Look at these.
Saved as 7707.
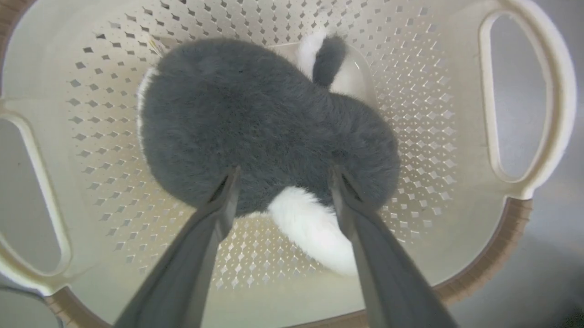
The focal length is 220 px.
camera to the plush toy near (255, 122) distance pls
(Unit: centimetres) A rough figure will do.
15 cm.
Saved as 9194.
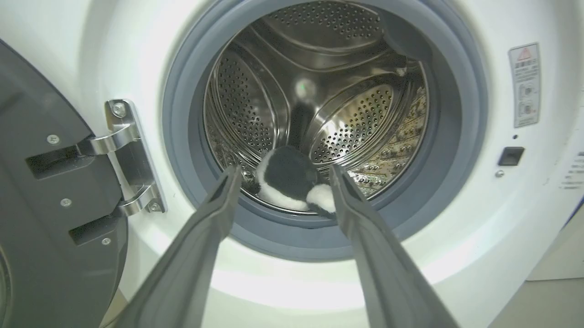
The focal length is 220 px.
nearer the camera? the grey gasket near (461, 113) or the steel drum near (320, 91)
The grey gasket.
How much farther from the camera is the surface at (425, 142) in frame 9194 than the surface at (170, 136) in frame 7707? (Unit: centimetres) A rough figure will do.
13 cm.
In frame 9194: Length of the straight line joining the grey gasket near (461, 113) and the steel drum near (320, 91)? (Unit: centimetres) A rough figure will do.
42 cm.
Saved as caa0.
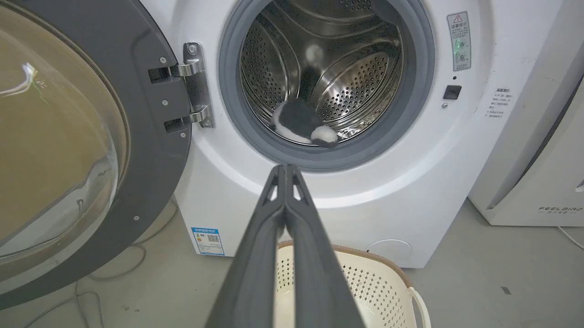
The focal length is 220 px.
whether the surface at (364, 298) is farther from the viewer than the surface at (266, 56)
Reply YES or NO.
NO.
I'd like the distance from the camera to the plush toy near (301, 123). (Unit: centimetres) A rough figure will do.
55 cm.
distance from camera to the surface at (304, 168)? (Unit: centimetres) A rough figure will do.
45 cm.
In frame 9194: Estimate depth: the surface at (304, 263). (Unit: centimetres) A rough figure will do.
32 cm.
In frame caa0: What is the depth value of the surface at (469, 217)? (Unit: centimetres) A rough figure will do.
75 cm.
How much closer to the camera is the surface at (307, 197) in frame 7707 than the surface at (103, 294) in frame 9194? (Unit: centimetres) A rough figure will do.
8 cm.
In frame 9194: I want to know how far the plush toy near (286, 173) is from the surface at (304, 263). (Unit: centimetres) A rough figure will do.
17 cm.
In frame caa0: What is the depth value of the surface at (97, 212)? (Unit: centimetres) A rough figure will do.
26 cm.
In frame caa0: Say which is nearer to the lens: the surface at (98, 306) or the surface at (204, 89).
The surface at (204, 89).
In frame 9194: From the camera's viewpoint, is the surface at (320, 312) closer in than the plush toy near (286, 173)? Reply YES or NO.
YES.
